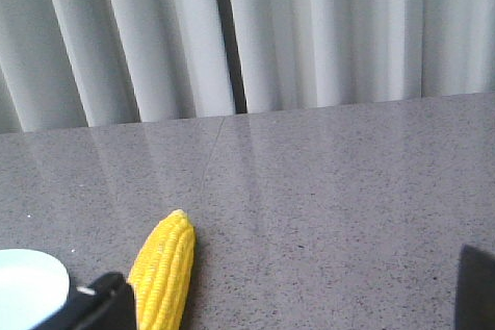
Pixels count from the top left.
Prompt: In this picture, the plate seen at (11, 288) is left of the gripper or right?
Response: It's left for the plate seen at (11, 288).

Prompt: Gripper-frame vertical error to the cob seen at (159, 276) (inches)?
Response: The TCP, moving up or down in the gripper frame to center on the cob seen at (159, 276), needs to go 5.9 inches down.

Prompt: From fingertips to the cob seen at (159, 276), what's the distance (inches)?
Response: 12.0 inches from the fingertips.

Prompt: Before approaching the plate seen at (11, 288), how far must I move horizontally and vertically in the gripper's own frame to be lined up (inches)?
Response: The gripper should go 10.1 inches left and 7.8 inches down.

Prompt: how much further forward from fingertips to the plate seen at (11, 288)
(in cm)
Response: About 30.1 centimetres, forward only.

